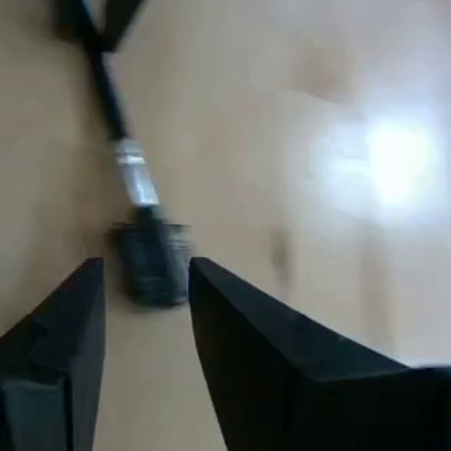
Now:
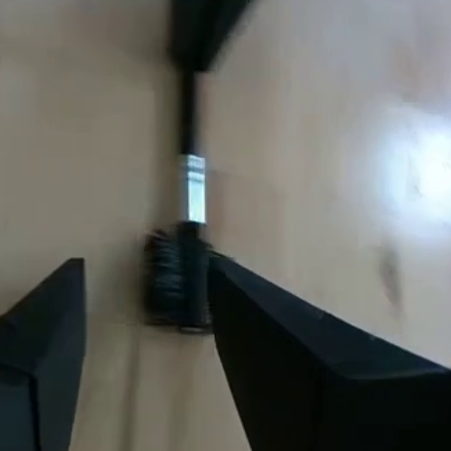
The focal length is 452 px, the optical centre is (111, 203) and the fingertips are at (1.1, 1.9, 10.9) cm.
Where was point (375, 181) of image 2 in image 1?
[273, 167]
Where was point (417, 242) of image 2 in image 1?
[310, 225]
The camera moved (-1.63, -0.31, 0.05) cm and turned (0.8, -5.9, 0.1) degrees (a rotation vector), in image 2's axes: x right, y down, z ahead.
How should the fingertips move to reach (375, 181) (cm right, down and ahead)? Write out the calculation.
Match in image 1: (273, 167)
Lens distortion: small
Without the rotation = (273, 167) rotated by (-0.8, 5.9, -0.1) degrees = (327, 172)
Disparity in x = 327 - 375 = -48 px
Pixels from centre = 327 - 111 = 216 px
Depth = (focal length · move right - pixels from centre · move ahead) / disparity = (452 · (-1.63) - 216 · 0.05) / (-48) = (-736.76 - 10.8) / (-48) = -747.56 / (-48) = 15.6 cm
Right of the camera = (x - centre x) · depth / focal length = (375 - 111) · 15.6 / 452 = 9.1 cm
Down from the camera = (y - centre y) · depth / focal length = (181 - 203) · 15.6 / 452 = -0.8 cm
Offset = (right, down, depth) - fingertips = (9.1, -0.8, 15.6) - (1.1, 1.9, 10.9) = (8.0, -2.7, 4.7) cm
Between the fingers? no
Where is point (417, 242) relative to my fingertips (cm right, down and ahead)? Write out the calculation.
Match in image 1: (310, 225)
Lens distortion: small
Without the rotation = (310, 225) rotated by (-0.8, 5.9, -0.1) degrees = (369, 232)
Disparity in x = 369 - 417 = -48 px
Pixels from centre = 369 - 111 = 258 px
Depth = (focal length · move right - pixels from centre · move ahead) / disparity = (452 · (-1.63) - 258 · 0.05) / (-48) = (-736.76 - 12.9) / (-48) = -749.66 / (-48) = 15.6 cm
Right of the camera = (x - centre x) · depth / focal length = (417 - 111) · 15.6 / 452 = 10.6 cm
Down from the camera = (y - centre y) · depth / focal length = (242 - 203) · 15.6 / 452 = 1.3 cm
Offset = (right, down, depth) - fingertips = (10.6, 1.3, 15.6) - (1.1, 1.9, 10.9) = (9.5, -0.6, 4.7) cm
Between the fingers? no
